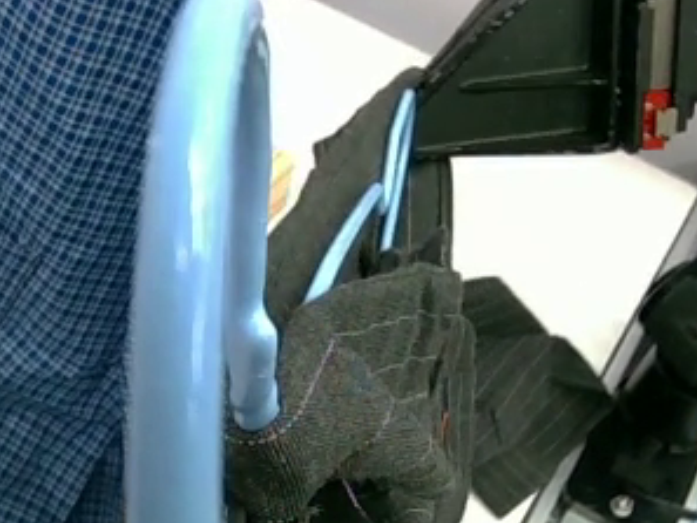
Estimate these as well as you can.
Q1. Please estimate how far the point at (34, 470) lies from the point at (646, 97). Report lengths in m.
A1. 0.326

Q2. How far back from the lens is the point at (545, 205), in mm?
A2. 770

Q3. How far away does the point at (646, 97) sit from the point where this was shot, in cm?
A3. 30.8

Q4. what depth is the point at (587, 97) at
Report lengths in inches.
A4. 12.7

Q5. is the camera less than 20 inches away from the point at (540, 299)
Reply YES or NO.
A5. NO

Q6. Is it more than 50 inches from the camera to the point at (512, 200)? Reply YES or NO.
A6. NO

